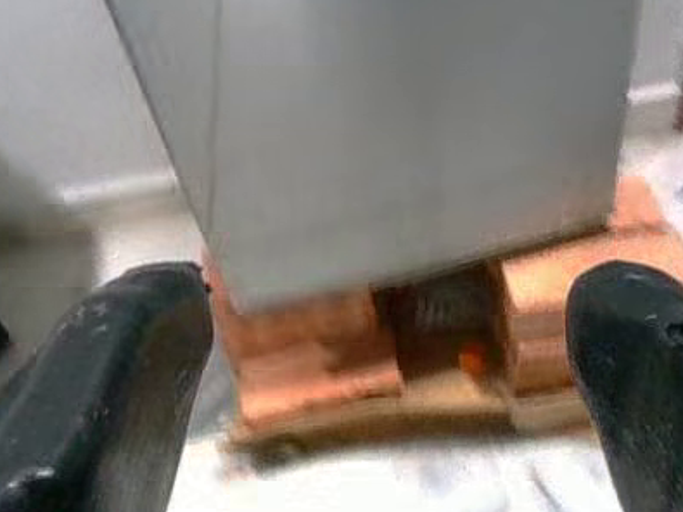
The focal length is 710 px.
est. distance the surface at (229, 313) to the surface at (255, 336): 0.052 metres.
nearer to lens (the surface at (372, 163) / the surface at (234, 38)): The surface at (234, 38).
point-to-point distance the surface at (507, 507)–the surface at (234, 38): 0.603 metres.
far object the surface at (261, 180) vs the surface at (500, 286): The surface at (500, 286).
